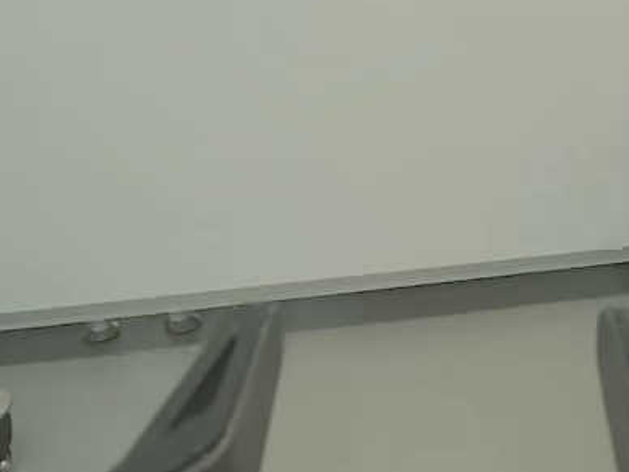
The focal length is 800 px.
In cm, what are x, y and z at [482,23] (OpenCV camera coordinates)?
(15.0, -18.9, 70.3)

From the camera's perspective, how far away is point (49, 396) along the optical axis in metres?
0.829

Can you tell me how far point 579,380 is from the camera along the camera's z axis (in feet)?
2.544

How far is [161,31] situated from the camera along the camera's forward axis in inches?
27.07

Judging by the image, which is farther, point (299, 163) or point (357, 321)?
point (357, 321)

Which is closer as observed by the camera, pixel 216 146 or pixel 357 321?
pixel 216 146

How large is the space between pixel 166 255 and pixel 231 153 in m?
0.128

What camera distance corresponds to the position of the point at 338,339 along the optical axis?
0.866 m

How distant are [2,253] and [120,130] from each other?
0.173 metres

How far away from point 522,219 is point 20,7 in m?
0.497

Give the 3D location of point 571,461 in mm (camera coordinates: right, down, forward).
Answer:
(234, 205, 689)

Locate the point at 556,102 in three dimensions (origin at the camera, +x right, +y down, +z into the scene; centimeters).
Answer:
(23.2, -12.8, 74.6)

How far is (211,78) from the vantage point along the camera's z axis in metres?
0.711

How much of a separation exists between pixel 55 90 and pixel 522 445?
518 mm

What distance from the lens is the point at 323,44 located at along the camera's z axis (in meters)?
0.703

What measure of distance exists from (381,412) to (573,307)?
271 millimetres

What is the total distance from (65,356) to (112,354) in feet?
0.163

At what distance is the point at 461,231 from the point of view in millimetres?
810

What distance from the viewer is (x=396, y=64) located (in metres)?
0.716

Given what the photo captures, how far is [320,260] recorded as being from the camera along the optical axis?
32.09 inches
